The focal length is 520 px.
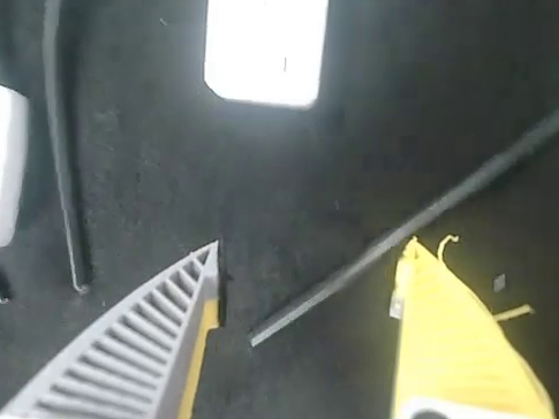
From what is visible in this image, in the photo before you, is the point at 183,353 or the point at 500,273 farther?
the point at 500,273

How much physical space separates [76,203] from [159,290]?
77 mm

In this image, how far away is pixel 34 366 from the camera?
0.597ft

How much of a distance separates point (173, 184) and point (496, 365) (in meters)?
0.11

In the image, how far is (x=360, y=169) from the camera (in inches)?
6.26

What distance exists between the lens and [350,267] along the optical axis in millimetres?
166

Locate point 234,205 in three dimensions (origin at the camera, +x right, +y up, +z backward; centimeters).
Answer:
(-1.4, 0.1, -16.4)

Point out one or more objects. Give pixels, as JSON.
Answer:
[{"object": "black cable", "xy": [439, 208]}]

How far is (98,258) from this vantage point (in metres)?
0.17

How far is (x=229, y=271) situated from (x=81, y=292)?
0.165ft

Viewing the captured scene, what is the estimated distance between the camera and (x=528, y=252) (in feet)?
0.53

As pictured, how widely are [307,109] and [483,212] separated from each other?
0.06 m

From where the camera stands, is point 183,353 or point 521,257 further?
point 521,257

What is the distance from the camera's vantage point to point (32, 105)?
0.16 m

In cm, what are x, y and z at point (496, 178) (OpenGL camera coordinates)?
(6.5, 0.9, -15.7)

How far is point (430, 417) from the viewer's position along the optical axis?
0.08 metres

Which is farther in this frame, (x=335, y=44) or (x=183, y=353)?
(x=335, y=44)

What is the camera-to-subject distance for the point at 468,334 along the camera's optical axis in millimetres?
93
